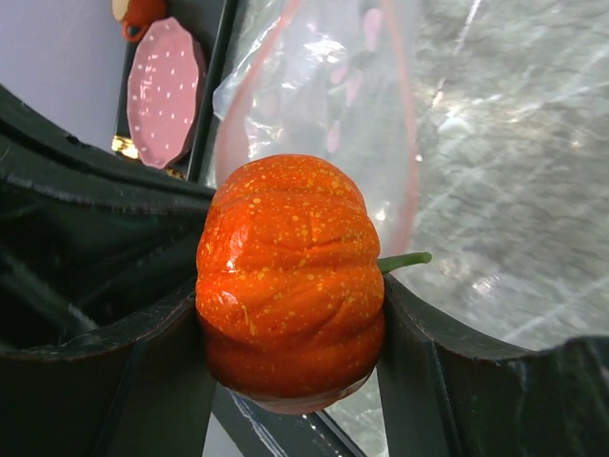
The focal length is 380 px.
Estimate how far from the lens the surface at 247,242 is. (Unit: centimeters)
9.6 centimeters

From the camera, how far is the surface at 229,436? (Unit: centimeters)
46.6 centimeters

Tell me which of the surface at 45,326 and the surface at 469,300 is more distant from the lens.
the surface at 469,300

